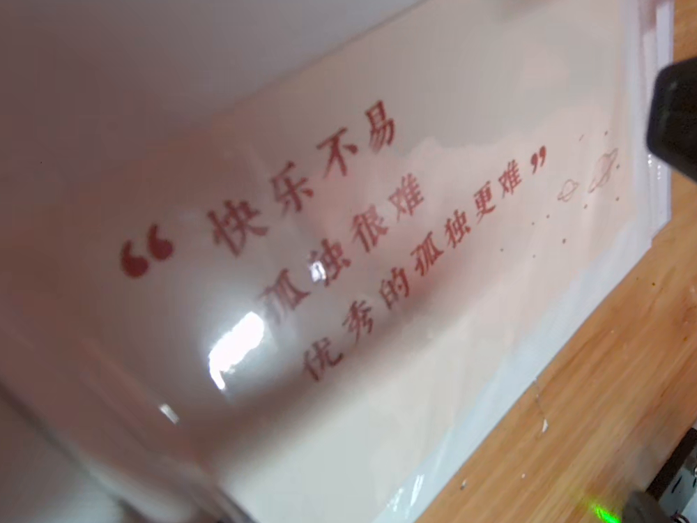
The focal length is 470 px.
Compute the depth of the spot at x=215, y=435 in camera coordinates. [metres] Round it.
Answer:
The camera is 0.11 m from the spot at x=215, y=435.
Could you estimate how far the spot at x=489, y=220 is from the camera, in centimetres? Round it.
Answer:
The spot at x=489, y=220 sits about 13 cm away.
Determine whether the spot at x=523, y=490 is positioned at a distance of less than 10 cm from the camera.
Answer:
No.
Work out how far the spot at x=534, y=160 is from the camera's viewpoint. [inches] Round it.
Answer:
It's about 5 in away.
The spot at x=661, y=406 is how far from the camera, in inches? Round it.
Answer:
Its depth is about 10 in.
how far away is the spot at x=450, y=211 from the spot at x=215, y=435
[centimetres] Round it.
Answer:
Just about 7 cm.
